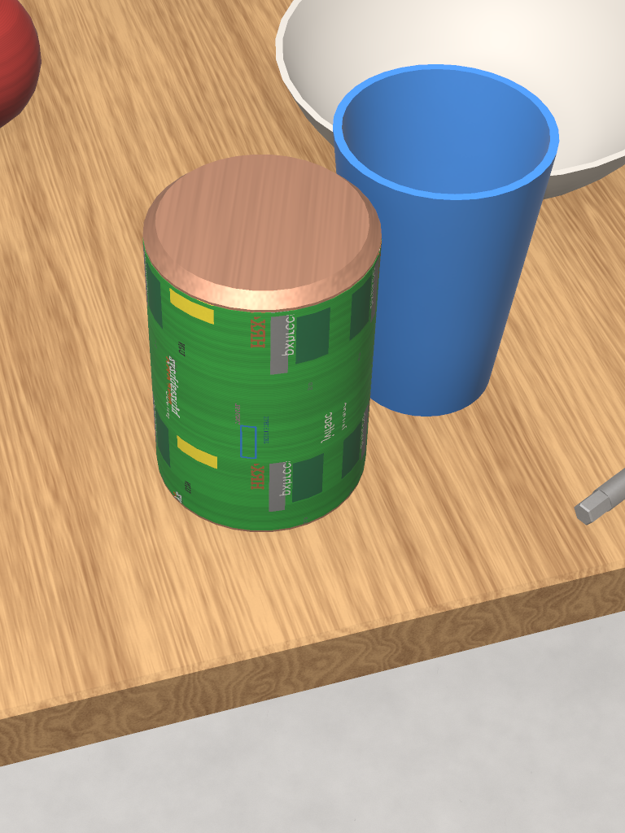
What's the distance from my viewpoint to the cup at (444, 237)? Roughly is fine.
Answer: The cup at (444, 237) appears at a camera distance of 525 millimetres.
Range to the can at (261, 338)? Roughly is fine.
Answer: From the viewpoint of this photo, the can at (261, 338) is 489 millimetres away.
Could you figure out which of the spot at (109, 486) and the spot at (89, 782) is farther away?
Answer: Of the spot at (109, 486) and the spot at (89, 782), the more remote from the camera is the spot at (89, 782).
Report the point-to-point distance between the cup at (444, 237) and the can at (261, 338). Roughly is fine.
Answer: Going straight from the cup at (444, 237) to the can at (261, 338) covers 77 millimetres.
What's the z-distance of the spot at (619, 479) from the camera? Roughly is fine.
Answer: The range from the camera to the spot at (619, 479) is 560 millimetres.
